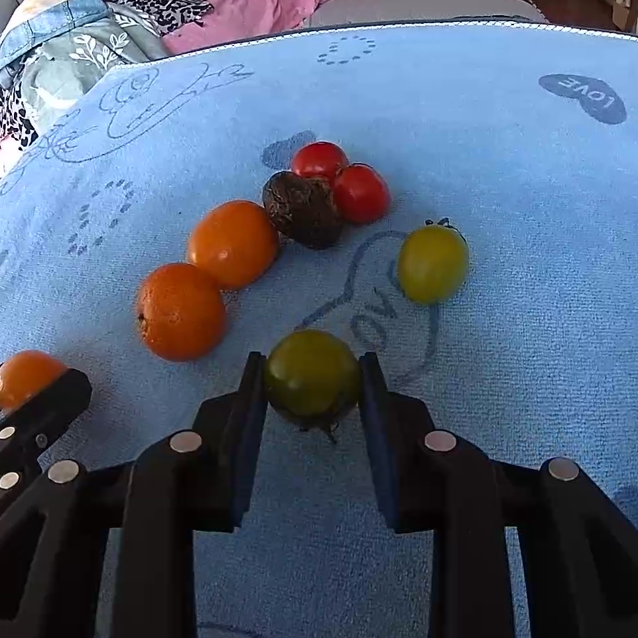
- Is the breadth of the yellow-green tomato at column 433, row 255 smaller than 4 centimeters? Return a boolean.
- true
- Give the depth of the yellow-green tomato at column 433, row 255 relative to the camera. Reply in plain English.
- The distance between the lens and the yellow-green tomato at column 433, row 255 is 14.5 centimeters.
